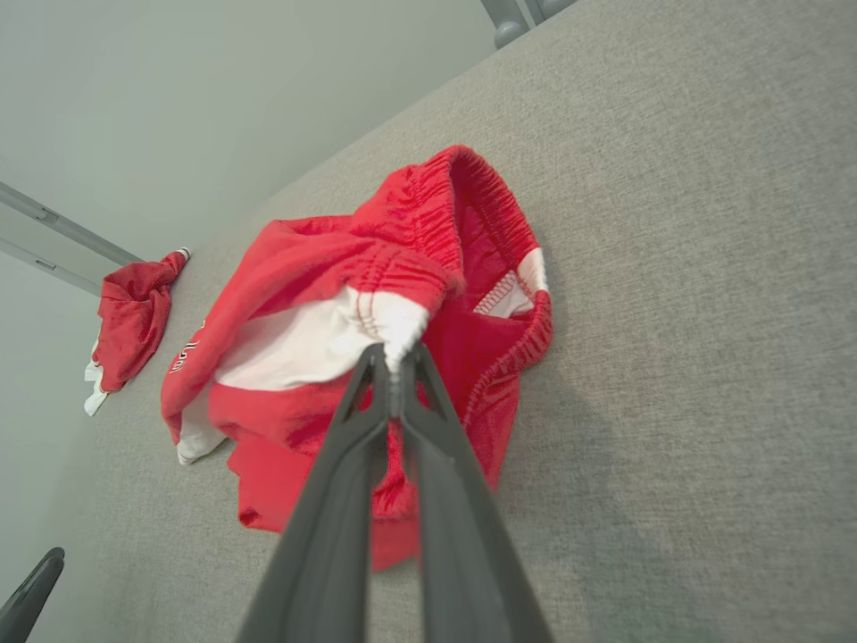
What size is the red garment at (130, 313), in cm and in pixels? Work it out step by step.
Real size ≈ 15.7 cm
Edge pixels: (105, 390), (148, 262)
Apparent size = √((148 − 105)² + (390 − 262)²) = 135 px
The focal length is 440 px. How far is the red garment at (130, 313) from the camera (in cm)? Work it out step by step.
Depth = focal length × real size ÷ apparent size = 440 × 15.7 ÷ 135 = 51.2 cm
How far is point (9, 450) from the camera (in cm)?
79.7
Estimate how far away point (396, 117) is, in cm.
39.3
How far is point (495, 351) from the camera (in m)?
0.17
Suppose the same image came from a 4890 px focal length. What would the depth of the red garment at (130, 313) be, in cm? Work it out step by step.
Depth = focal length × real size ÷ apparent size = 4890 × 15.7 ÷ 135 = 568.7 cm
